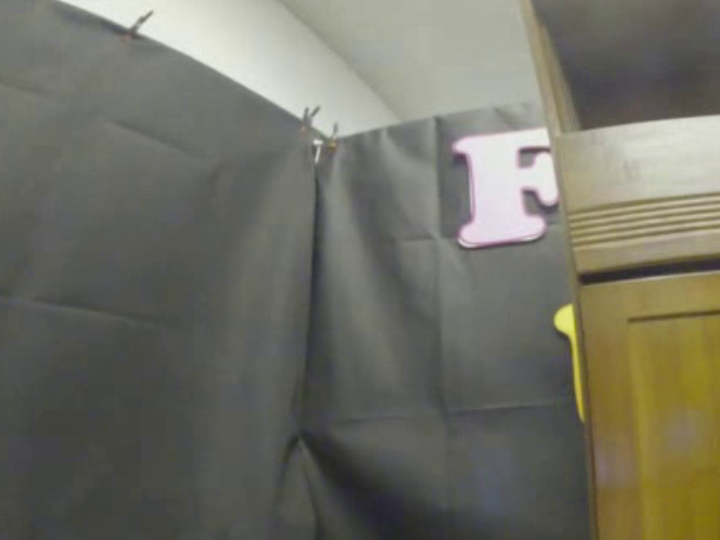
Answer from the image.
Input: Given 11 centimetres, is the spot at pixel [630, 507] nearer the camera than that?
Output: No.
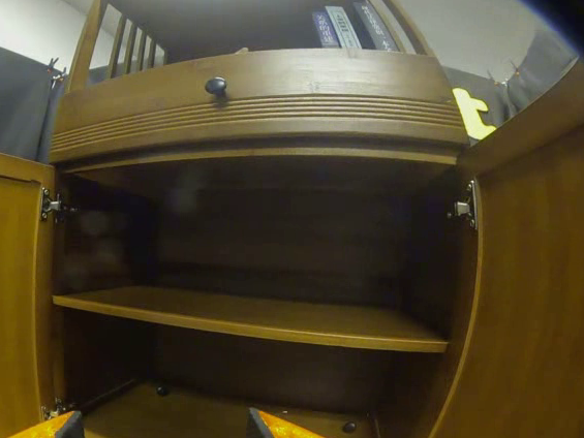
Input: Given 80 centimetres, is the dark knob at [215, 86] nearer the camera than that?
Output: Yes.
